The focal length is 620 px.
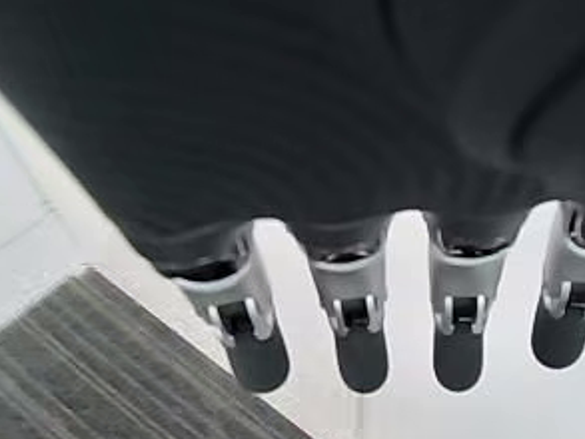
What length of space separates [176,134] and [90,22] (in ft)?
0.053

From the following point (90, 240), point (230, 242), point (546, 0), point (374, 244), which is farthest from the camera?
point (90, 240)

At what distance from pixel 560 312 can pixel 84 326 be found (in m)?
0.635

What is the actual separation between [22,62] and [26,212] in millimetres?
641

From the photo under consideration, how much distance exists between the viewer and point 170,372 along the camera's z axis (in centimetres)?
66.2

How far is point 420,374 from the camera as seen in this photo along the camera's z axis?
40.7 cm

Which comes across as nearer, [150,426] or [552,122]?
[552,122]

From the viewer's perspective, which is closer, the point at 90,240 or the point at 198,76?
the point at 198,76

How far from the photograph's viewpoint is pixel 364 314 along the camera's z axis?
0.173m

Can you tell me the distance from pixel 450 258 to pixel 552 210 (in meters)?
0.081

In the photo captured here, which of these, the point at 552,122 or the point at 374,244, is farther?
the point at 374,244

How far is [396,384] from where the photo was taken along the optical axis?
1.507 feet

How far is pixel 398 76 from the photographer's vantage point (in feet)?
0.231

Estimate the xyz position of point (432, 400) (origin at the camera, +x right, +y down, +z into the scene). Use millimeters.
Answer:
(95, 124, 417)

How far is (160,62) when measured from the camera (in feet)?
0.247

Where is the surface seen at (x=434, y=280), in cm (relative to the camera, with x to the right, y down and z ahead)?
(3.4, 1.4, 15.2)

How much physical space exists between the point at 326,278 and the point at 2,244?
23.24 inches

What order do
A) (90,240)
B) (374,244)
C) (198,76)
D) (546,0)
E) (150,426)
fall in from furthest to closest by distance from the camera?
(90,240), (150,426), (374,244), (198,76), (546,0)

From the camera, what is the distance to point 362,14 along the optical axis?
65 mm

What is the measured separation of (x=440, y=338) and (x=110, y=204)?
98mm

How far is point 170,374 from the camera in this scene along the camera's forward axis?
660 millimetres

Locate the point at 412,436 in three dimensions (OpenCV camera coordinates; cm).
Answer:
(9.9, 18.3, 50.8)

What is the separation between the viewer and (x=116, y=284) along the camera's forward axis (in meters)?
0.739
